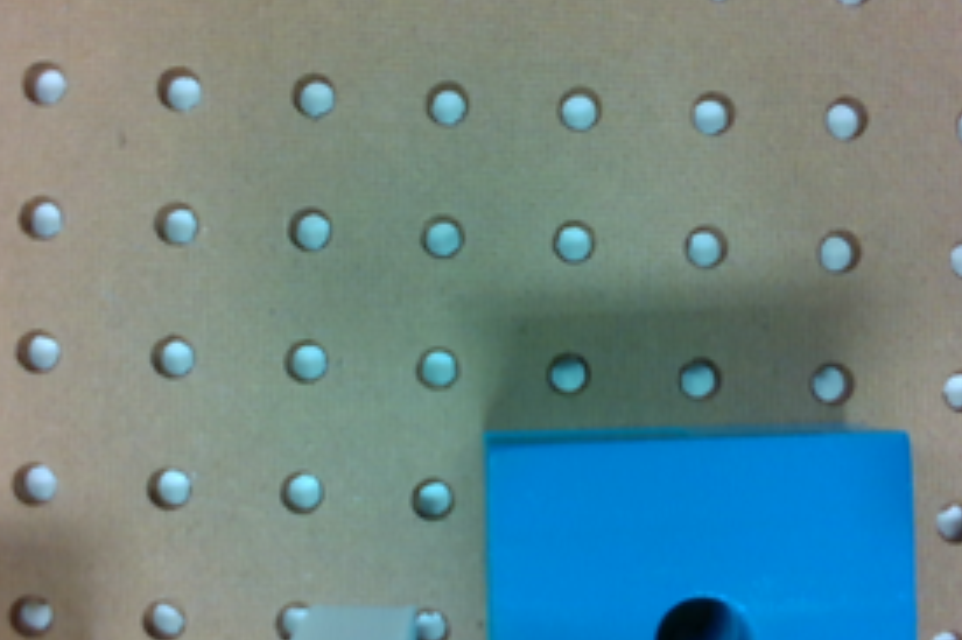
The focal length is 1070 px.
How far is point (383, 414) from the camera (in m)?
0.206
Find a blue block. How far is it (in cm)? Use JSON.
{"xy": [771, 543], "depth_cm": 17.7}
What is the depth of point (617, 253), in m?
0.206
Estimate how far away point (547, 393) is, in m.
0.206
